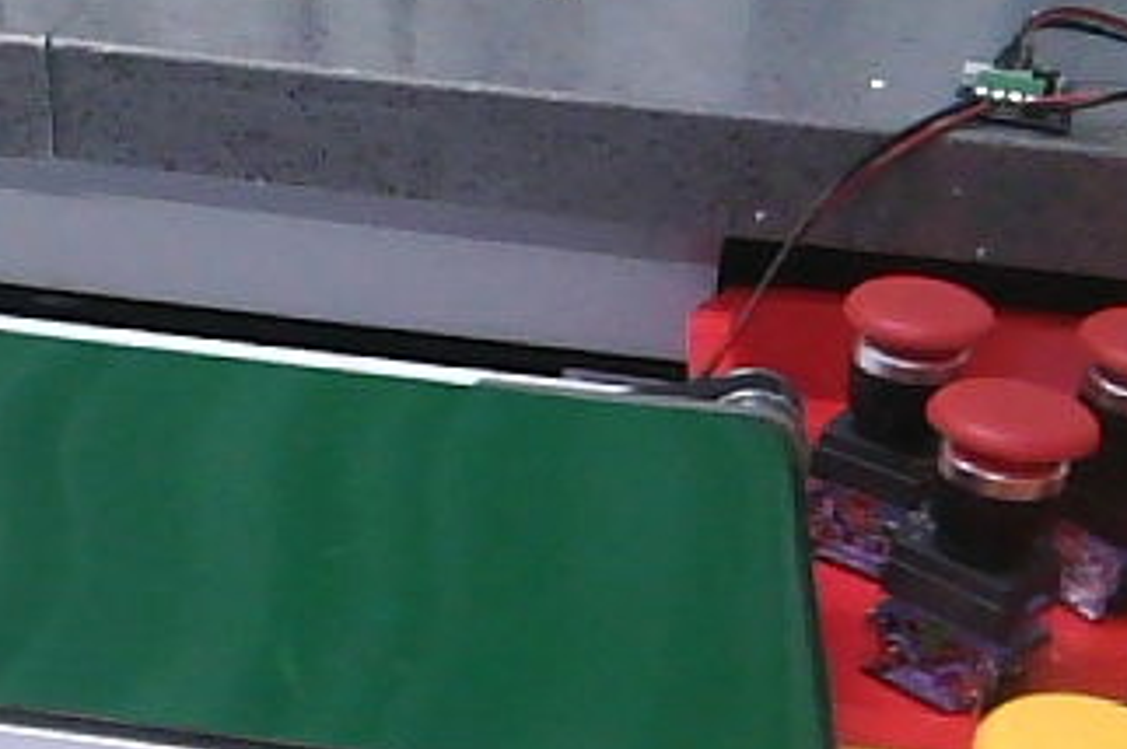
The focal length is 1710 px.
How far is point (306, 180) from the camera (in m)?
0.556
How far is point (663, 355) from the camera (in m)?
0.582
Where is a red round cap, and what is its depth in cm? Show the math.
Position in the image: (911, 313)
Opposite edges: (848, 316), (992, 316)
Size in pixels = 992 - 848 = 144 px
Actual size ~ 3.6 cm
Distance from the camera = focal length * actual size / size in pixels = 1710 * 3.6 / 144 = 42.8 cm
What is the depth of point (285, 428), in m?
0.387
